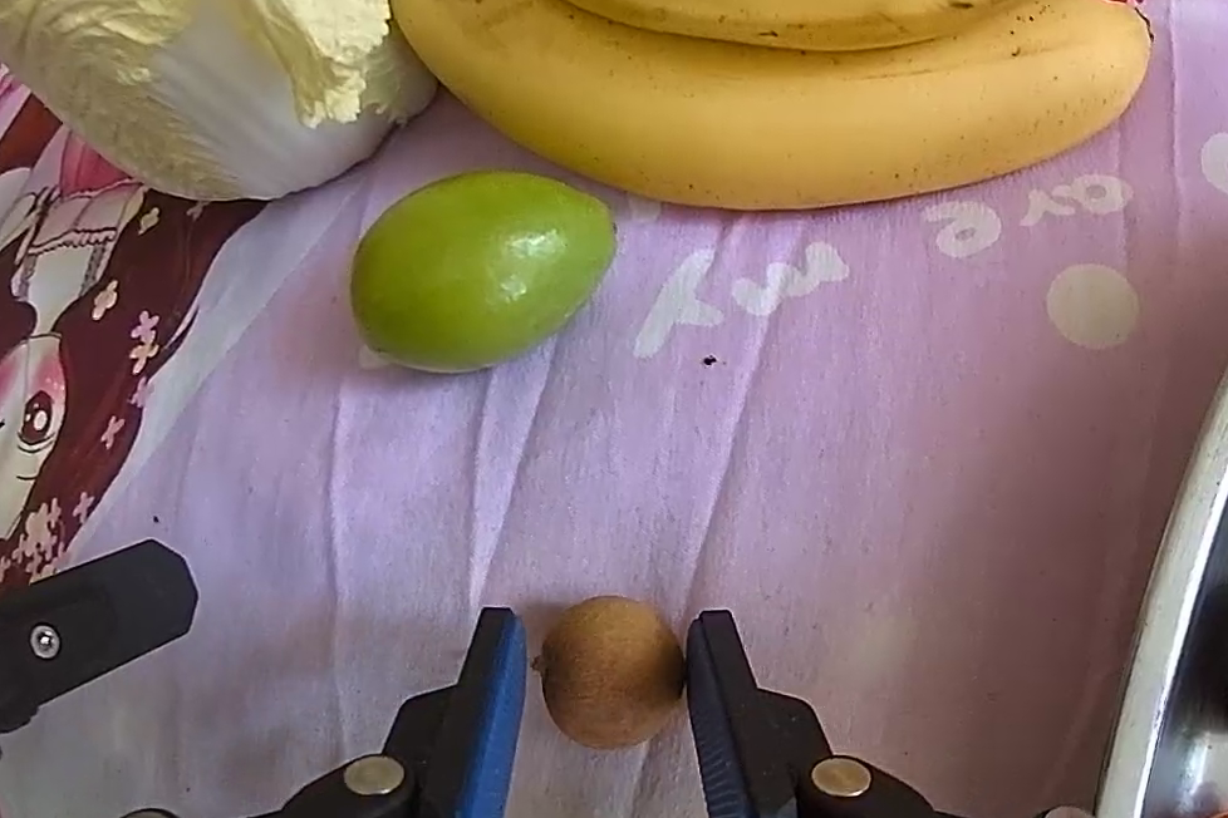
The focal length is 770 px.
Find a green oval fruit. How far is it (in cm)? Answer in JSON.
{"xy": [480, 271], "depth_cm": 13.9}
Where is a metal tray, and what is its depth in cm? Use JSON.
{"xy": [1221, 427], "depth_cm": 8.3}
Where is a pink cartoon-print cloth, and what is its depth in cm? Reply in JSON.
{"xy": [834, 422], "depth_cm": 13.6}
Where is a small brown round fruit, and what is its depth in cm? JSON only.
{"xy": [609, 686], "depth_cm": 11.7}
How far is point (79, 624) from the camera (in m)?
0.102
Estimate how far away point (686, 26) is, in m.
0.125
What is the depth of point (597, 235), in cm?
14.8
